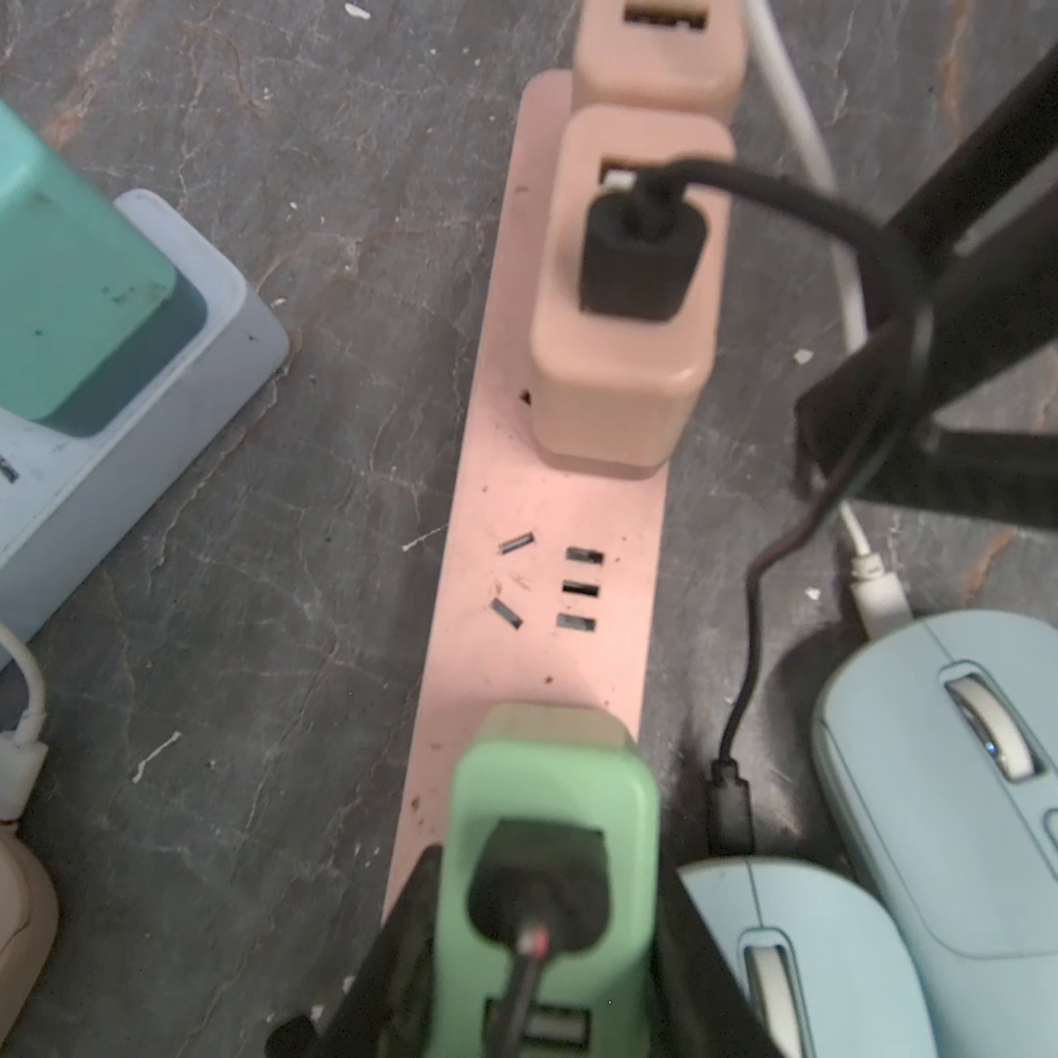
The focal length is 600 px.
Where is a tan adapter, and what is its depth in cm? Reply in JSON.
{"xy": [659, 53], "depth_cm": 8.8}
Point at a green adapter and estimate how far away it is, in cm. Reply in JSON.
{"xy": [11, 288], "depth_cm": 9.9}
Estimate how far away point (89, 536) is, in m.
0.145
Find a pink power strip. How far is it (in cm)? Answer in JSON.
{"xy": [540, 619], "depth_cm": 11.5}
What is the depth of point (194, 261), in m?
0.139
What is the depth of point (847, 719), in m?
0.115
